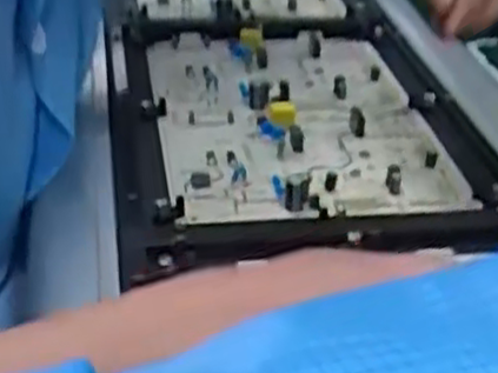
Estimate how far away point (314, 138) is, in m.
0.641
